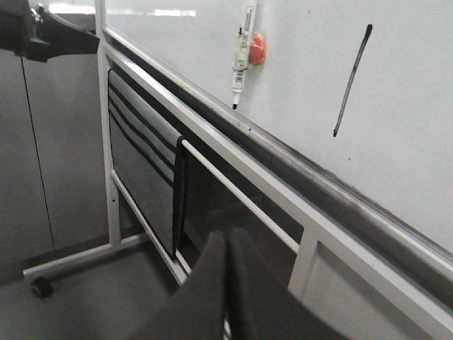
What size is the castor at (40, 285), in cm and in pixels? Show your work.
Real span ≈ 6.4 cm
Endpoints: (36, 278), (46, 296)
Span in the image = √((46 - 36)² + (296 - 278)²) = 21 px
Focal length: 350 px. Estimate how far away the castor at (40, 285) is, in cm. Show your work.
Depth = focal length · real span / span in the image = 350 · 6.4 / 21 = 106.7 cm
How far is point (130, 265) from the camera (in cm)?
122.2
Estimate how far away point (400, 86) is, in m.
0.258
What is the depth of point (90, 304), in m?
1.100
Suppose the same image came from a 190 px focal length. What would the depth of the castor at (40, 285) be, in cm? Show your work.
Depth = focal length · real span / span in the image = 190 · 6.4 / 21 = 57.9 cm
